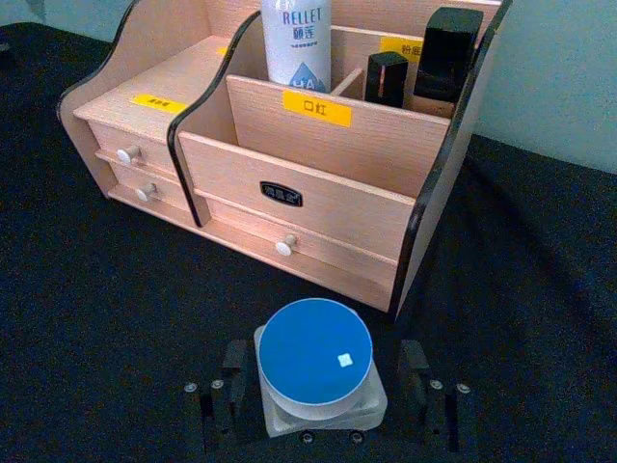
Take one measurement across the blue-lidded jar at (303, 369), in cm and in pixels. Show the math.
Physical size ≈ 5.2 cm
Edges: (258, 375), (373, 360)
Apparent size = √((373 − 258)² + (375 − 360)²) = 116 px
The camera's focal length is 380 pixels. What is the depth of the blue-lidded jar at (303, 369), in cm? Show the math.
Distance from the camera = focal length × physical size ÷ apparent size = 380 × 5.2 ÷ 116 = 17.0 cm
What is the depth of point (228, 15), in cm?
36.5
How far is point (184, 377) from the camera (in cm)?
22.8
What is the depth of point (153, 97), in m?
0.299
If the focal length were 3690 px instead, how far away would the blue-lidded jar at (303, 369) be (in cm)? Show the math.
Distance from the camera = focal length × physical size ÷ apparent size = 3690 × 5.2 ÷ 116 = 165.4 cm
